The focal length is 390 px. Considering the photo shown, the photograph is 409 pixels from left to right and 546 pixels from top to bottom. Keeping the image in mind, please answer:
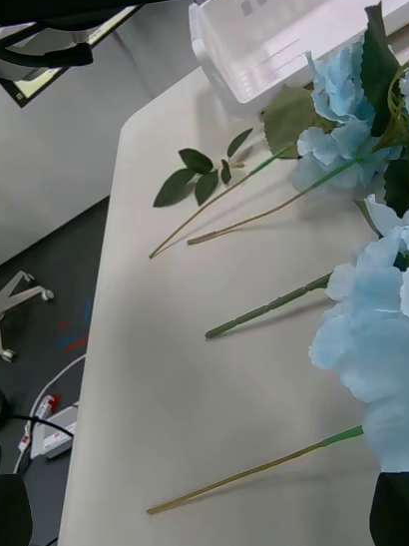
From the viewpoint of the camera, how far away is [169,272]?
1.442ft

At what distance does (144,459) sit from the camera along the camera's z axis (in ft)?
0.97

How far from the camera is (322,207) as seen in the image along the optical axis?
372 mm

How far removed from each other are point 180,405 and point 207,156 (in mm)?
374

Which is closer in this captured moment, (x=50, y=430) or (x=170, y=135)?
(x=170, y=135)

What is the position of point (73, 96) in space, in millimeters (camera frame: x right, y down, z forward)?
(-728, -979, 2183)

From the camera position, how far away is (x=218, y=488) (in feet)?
0.83

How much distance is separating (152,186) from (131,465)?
1.373 ft

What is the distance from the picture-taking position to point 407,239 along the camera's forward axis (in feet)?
0.52

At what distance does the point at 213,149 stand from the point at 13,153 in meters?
2.23

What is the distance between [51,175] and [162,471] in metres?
2.55

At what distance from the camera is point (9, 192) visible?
2574mm

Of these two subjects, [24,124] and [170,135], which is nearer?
[170,135]

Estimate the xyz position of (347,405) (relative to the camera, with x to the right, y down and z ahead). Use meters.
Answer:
(0.090, 0.083, 0.244)

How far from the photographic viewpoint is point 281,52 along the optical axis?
633mm

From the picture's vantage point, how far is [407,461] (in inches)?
5.26

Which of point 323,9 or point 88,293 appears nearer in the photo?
point 323,9
